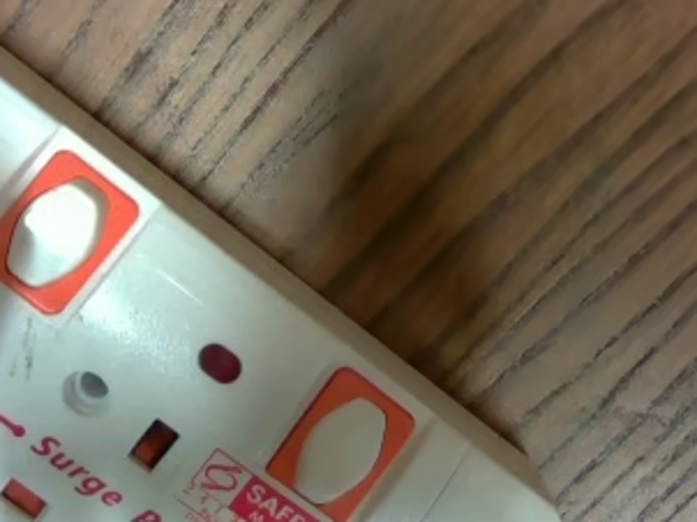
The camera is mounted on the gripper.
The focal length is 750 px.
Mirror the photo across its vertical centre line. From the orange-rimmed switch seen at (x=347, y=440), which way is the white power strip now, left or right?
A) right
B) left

A

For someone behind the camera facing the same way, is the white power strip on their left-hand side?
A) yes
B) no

A

